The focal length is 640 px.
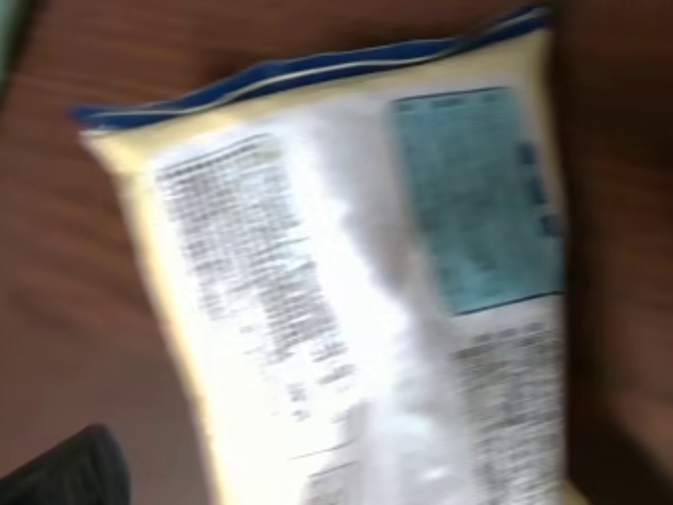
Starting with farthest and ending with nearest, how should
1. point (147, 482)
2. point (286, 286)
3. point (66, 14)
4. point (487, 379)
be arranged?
point (66, 14) → point (147, 482) → point (286, 286) → point (487, 379)

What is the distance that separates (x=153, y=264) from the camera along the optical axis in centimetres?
18.7

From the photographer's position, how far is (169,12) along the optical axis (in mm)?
238

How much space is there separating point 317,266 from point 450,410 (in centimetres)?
4.9

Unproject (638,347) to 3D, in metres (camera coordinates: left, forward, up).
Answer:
(-0.089, 0.179, -0.028)

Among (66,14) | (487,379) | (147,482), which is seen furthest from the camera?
(66,14)

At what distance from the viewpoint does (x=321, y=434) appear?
0.546 feet

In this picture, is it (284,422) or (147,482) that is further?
(147,482)

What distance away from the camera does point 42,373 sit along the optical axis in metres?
0.24

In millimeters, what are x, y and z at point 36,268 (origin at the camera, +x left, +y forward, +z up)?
(106, 249, -5)

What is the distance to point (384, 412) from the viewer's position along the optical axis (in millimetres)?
158

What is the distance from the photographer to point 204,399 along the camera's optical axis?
0.18 m

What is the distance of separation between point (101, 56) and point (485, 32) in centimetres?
14.2

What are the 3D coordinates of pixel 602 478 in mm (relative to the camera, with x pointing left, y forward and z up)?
(-78, 181, -67)

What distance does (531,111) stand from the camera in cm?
16.5

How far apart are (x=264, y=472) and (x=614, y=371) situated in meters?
0.10

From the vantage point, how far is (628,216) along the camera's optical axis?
183 millimetres

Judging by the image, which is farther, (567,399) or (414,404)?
(567,399)

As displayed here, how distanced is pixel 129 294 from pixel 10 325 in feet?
0.16

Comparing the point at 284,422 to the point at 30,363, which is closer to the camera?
the point at 284,422

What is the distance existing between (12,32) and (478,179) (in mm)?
198

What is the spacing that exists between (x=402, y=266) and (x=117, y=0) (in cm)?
16.1

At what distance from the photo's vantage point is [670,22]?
182 mm
